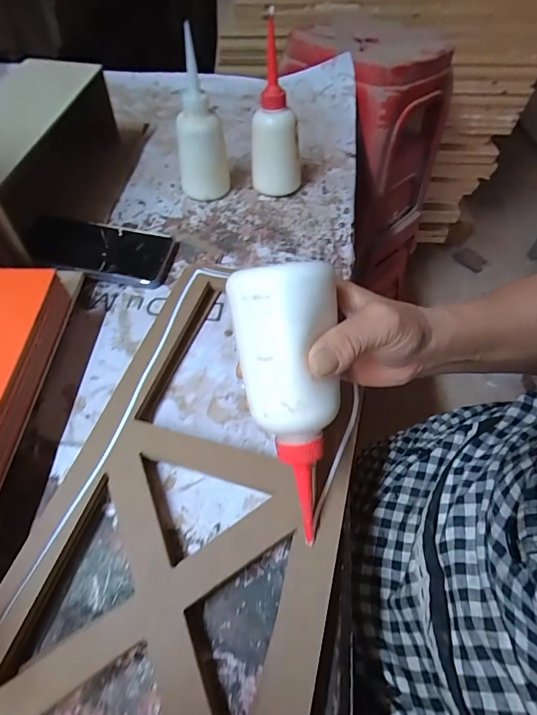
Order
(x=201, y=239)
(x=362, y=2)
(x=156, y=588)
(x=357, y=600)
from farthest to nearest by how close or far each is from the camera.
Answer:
1. (x=362, y=2)
2. (x=201, y=239)
3. (x=357, y=600)
4. (x=156, y=588)

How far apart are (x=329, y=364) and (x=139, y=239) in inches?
13.49

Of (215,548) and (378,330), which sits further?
(215,548)

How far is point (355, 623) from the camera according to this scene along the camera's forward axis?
1.043 feet

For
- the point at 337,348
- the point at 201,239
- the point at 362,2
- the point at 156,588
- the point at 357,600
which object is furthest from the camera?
the point at 362,2

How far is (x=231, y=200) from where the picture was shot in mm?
528

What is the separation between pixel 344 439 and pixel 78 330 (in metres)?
0.278

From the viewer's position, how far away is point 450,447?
36.3 centimetres

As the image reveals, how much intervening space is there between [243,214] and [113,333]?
0.747ft

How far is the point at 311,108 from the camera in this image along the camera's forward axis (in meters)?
0.712

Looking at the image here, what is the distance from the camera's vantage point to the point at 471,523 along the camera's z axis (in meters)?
0.284

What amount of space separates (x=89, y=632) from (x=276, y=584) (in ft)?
0.371

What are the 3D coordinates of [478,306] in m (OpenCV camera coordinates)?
(0.148, -0.036, 0.284)

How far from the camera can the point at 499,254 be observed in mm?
1578

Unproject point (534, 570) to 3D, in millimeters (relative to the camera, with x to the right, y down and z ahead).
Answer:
(146, 117, 221)

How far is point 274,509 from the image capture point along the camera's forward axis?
28.0 centimetres

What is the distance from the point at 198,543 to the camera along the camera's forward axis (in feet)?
0.911

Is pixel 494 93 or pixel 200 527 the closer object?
pixel 200 527

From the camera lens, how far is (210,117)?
0.465 metres

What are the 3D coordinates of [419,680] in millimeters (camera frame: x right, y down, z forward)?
(110, 235, 293)

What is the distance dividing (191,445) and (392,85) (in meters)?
0.702

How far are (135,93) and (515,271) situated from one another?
149.0cm

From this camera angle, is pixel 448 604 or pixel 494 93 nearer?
pixel 448 604
